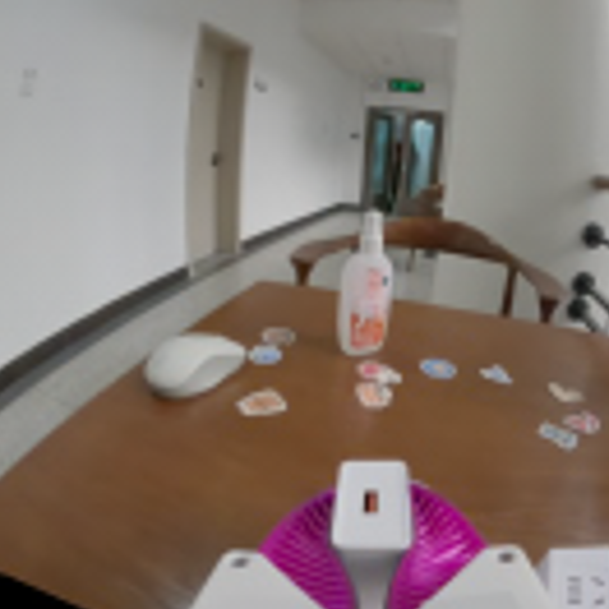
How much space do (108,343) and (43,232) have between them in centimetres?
71.5

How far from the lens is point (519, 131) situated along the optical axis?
1.227m

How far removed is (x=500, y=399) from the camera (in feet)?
1.135

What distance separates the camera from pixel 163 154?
2.606 metres

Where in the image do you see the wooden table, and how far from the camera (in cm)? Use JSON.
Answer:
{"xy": [126, 459], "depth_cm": 26.8}

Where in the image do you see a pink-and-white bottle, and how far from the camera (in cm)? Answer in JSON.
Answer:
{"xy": [366, 288], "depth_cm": 39.8}

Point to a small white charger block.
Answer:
(376, 505)

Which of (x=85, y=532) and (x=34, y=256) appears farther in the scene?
(x=34, y=256)

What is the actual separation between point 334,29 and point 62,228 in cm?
425.6

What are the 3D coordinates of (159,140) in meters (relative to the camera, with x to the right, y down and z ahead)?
(-1.045, -1.135, 2.525)

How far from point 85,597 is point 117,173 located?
250.3 centimetres

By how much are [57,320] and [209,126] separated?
227.1cm

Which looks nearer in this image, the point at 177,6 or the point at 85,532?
the point at 85,532

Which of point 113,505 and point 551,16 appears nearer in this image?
point 113,505

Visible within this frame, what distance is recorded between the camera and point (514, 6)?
42.88 inches

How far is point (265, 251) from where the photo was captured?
4039mm

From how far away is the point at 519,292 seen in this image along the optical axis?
1.410 m

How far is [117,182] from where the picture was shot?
2230mm

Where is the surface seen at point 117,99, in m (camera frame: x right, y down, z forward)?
(-1.190, -1.250, 2.033)

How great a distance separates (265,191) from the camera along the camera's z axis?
426.6cm
